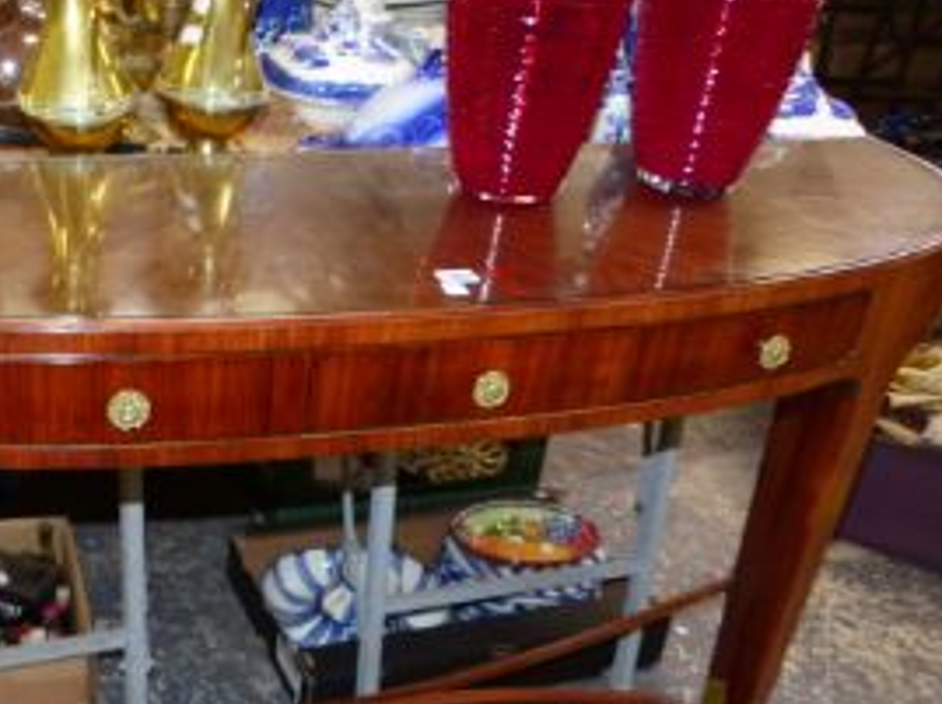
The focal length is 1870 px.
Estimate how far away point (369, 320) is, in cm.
161.6
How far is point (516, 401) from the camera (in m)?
1.708
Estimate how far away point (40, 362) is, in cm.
158.1
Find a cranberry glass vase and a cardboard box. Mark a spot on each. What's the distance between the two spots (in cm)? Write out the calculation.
Cranberry glass vase: at (530, 47), depth: about 177.6 cm
Cardboard box: at (421, 642), depth: about 264.6 cm
Gap in the image plane: about 61.9 cm
Depth gap = 264.6 - 177.6 = 87.0 cm
Distance = sqrt(gap in the image plane^2 + depth gap^2) = sqrt(61.9^2 + 87.0^2) = 106.8 cm
